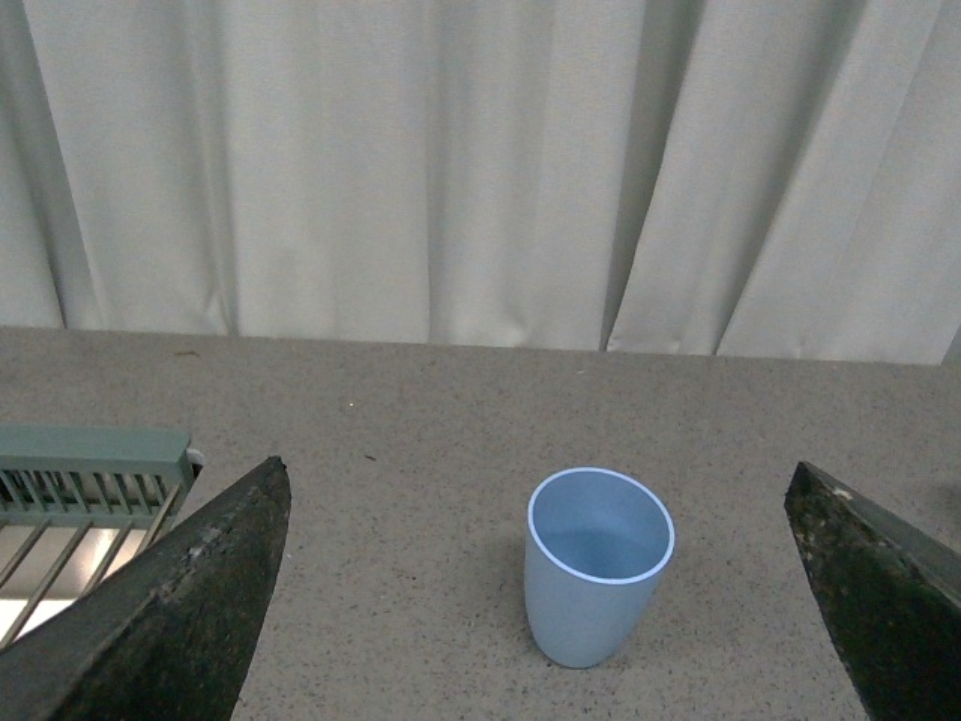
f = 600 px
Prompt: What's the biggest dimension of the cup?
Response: approximately 0.113 metres

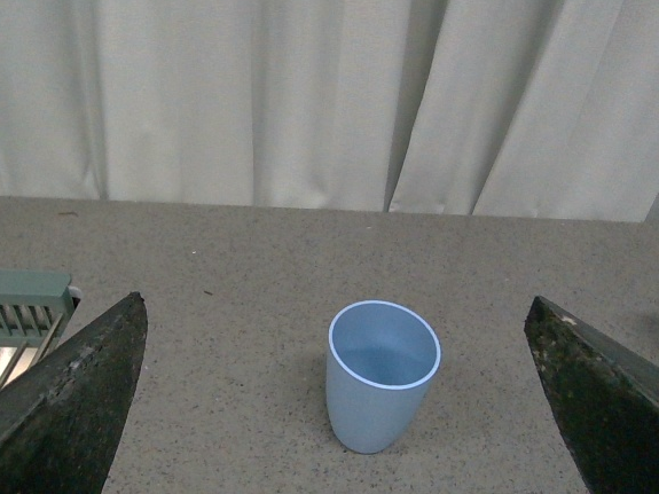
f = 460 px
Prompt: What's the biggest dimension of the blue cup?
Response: approximately 0.112 metres

